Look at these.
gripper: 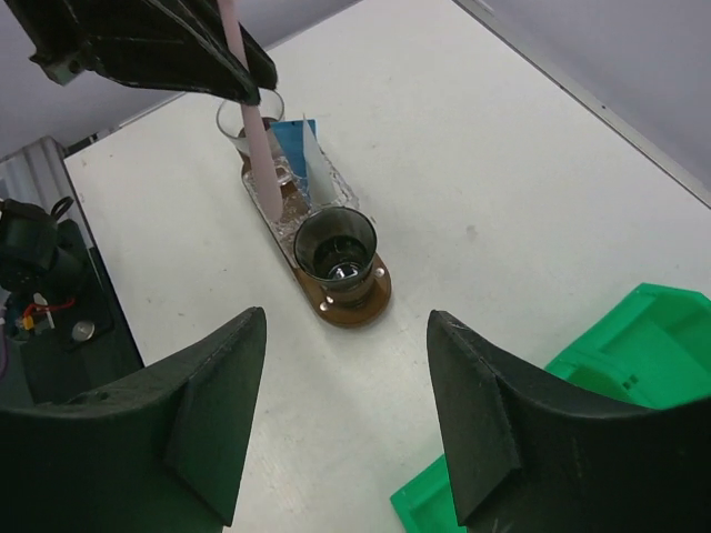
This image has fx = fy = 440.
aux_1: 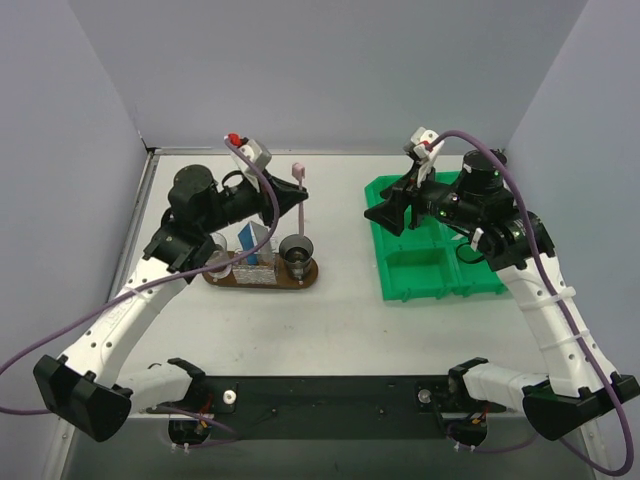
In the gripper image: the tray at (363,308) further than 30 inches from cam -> no
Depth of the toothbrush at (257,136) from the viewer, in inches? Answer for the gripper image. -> 8.6 inches
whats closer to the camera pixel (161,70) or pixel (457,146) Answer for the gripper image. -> pixel (161,70)
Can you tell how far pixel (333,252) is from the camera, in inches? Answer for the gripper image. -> 19.0 inches
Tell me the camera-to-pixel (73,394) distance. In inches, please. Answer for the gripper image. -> 21.0 inches
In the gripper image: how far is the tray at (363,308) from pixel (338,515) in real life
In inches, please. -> 8.7 inches
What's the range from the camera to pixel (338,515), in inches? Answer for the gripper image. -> 17.7 inches
